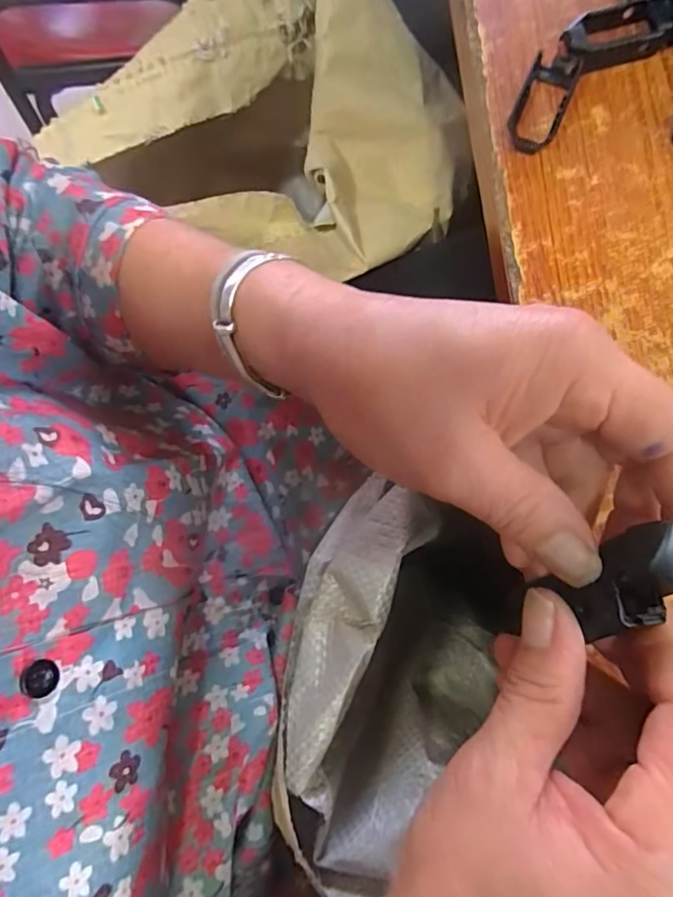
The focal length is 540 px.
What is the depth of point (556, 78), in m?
0.24
